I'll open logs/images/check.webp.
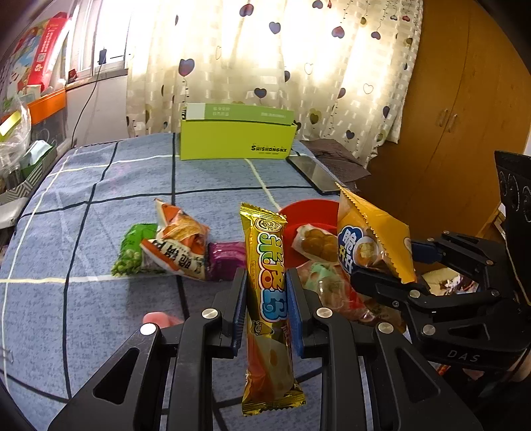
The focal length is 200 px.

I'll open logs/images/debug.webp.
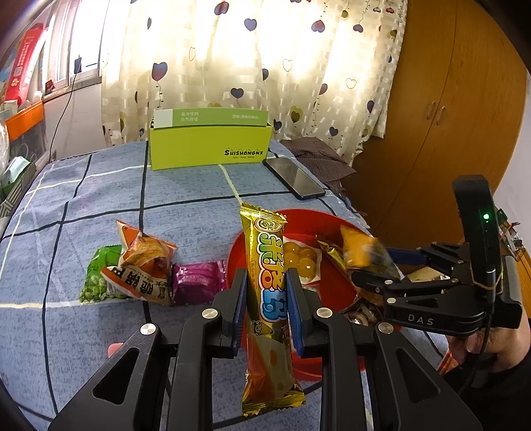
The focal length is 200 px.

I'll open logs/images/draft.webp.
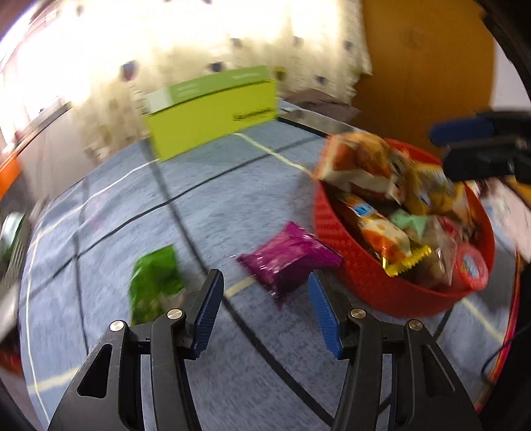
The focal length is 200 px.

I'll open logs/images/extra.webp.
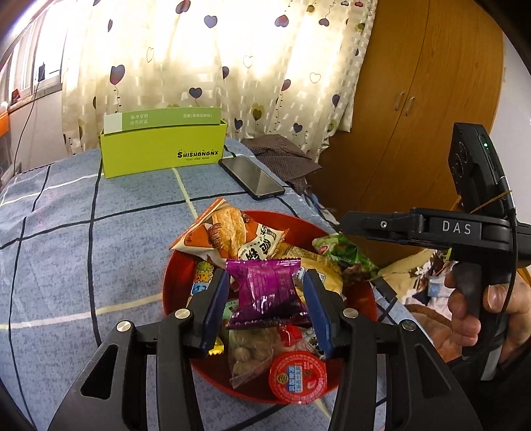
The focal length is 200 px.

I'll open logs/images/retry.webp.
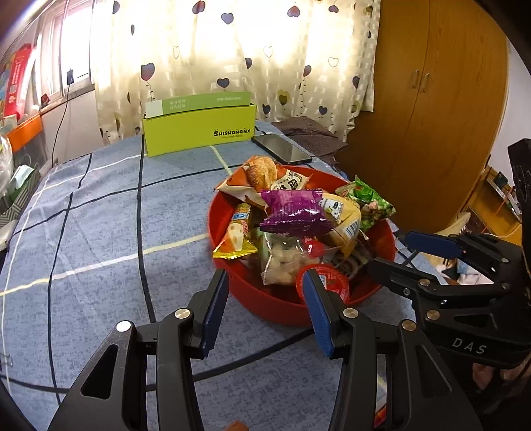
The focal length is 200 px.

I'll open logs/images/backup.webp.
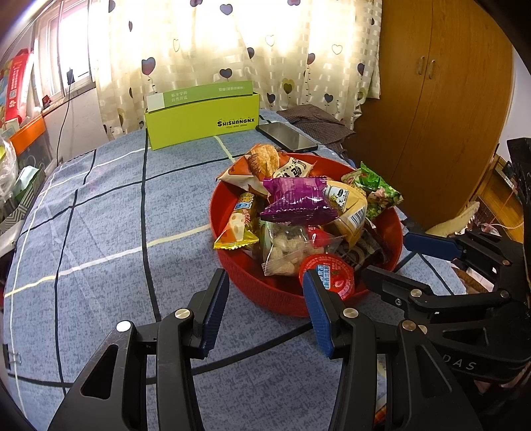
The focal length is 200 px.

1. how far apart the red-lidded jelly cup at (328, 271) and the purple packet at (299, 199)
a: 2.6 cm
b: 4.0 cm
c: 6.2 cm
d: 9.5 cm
c
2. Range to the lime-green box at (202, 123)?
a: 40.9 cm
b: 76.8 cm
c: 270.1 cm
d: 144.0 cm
a
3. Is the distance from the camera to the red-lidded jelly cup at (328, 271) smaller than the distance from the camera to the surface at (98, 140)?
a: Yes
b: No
a
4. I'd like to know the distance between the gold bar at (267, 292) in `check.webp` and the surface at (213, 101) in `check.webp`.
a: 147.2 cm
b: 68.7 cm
b
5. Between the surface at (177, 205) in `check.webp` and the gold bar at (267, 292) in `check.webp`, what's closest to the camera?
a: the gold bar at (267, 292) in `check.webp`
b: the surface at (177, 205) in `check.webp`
a
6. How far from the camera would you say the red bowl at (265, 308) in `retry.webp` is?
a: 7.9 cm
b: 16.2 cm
b
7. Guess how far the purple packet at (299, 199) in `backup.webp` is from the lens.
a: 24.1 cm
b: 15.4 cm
b
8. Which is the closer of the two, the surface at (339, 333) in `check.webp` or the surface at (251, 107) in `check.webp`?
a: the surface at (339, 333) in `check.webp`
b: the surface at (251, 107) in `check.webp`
a
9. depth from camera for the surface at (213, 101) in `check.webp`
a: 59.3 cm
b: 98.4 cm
a
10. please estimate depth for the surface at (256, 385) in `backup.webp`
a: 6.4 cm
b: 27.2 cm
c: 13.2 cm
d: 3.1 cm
c
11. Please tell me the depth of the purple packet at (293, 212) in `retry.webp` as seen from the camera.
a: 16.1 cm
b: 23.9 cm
a
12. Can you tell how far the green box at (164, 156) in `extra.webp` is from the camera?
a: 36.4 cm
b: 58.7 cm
a
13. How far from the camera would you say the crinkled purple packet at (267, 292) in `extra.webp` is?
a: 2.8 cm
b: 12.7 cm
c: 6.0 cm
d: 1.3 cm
b
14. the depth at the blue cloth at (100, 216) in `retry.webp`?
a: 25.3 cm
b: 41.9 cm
a
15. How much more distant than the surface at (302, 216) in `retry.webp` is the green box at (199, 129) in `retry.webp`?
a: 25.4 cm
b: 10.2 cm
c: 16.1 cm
a
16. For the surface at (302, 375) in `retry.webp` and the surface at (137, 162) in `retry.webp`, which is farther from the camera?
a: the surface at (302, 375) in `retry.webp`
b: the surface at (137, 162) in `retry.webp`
b
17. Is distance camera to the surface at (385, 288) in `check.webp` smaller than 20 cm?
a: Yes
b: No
a
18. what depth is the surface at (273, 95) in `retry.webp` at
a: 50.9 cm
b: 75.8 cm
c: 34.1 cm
b
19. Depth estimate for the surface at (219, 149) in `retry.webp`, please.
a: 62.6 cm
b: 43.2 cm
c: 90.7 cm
b
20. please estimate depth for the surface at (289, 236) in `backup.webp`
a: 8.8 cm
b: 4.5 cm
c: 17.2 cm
c
